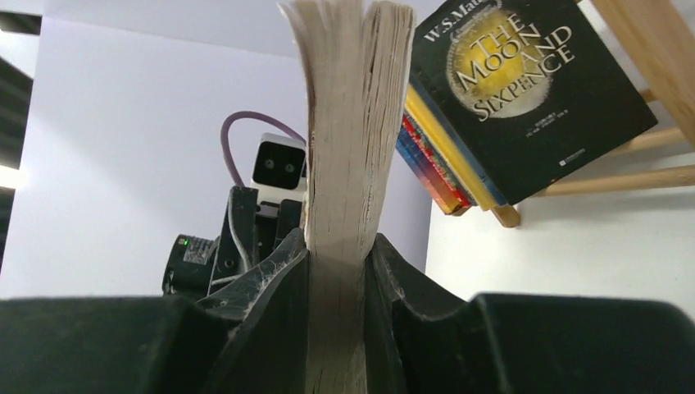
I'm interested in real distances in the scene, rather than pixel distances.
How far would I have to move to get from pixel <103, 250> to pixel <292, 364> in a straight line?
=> about 86.4 cm
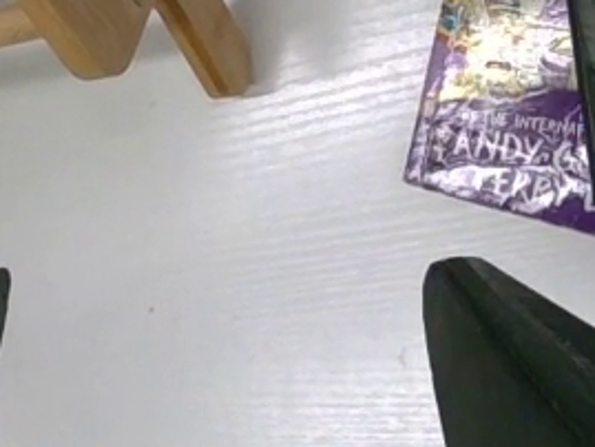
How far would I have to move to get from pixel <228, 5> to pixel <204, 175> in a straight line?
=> about 7.4 cm
